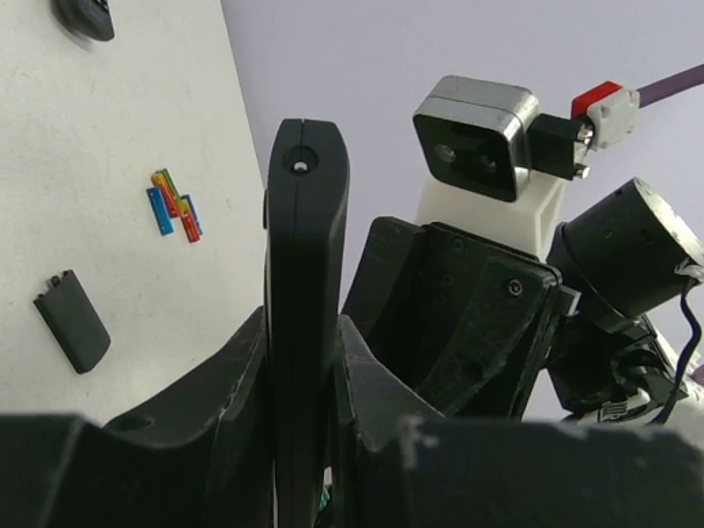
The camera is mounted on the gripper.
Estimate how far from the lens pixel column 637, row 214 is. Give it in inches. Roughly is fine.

10 in

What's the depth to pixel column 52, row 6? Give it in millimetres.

381 mm

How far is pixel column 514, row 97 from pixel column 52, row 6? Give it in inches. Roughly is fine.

14 in

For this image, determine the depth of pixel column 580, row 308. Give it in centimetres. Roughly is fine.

26 cm

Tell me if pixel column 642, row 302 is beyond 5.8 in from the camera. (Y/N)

Y

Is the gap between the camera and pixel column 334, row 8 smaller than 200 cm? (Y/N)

Y

